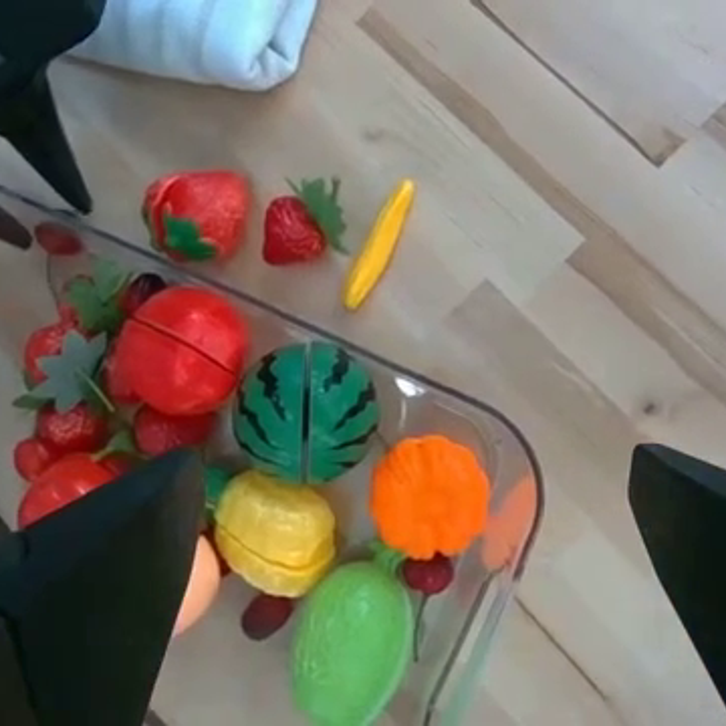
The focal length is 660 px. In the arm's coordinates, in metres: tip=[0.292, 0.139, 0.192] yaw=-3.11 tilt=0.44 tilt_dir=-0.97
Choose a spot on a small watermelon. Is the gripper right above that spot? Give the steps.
Small watermelon: at (307, 394)
Where the gripper would land: (506, 404)
Gap right in the picture ≈ -0.074 m
Gap up in the picture ≈ 0.006 m
Picture right, in the arm's axes = (cos(yaw), sin(yaw)) = (cos(-3.11), sin(-3.11)) = (-1.000, -0.032)
Picture up, in the arm's axes = (-sin(yaw), cos(yaw)) = (0.032, -1.000)
Move = gap right × picture right + gap up × picture up = -0.074 × (-1.000, -0.032) + 0.006 × (0.032, -1.000) = (0.074, -0.004) m
Goal = tip + move = (0.292, 0.139) + (0.074, -0.004) = (0.366, 0.135) m
Length of the move = √(0.074² + (-0.004)²) = 0.074 m
Lined up (within 0.02 m)? 0.074 ≥ 0.02, so no
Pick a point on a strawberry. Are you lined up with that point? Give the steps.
Strawberry: at (303, 214)
Where the gripper would land: (506, 404)
Gap right in the picture ≈ -0.090 m
Gap up in the picture ≈ 0.087 m
Picture right, in the arm's axes = (cos(yaw), sin(yaw)) = (cos(-3.11), sin(-3.11)) = (-1.000, -0.032)
Picture up, in the arm's axes = (-sin(yaw), cos(yaw)) = (0.032, -1.000)
Move = gap right × picture right + gap up × picture up = -0.090 × (-1.000, -0.032) + 0.087 × (0.032, -1.000) = (0.093, -0.084) m
Goal = tip + move = (0.292, 0.139) + (0.093, -0.084) = (0.385, 0.055) m
Length of the move = √(0.093² + (-0.084)²) = 0.125 m
Lined up (within 0.02 m)? 0.125 ≥ 0.02, so no
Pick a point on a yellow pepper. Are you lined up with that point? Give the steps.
Yellow pepper: at (380, 249)
Where the gripper would land: (506, 404)
Gap right in the picture ≈ -0.059 m
Gap up in the picture ≈ 0.072 m
Picture right, in the arm's axes = (cos(yaw), sin(yaw)) = (cos(-3.11), sin(-3.11)) = (-1.000, -0.032)
Picture up, in the arm's axes = (-sin(yaw), cos(yaw)) = (0.032, -1.000)
Move = gap right × picture right + gap up × picture up = -0.059 × (-1.000, -0.032) + 0.072 × (0.032, -1.000) = (0.061, -0.070) m
Goal = tip + move = (0.292, 0.139) + (0.061, -0.070) = (0.353, 0.069) m
Length of the move = √(0.061² + (-0.070)²) = 0.093 m
Lined up (within 0.02 m)? 0.093 ≥ 0.02, so no
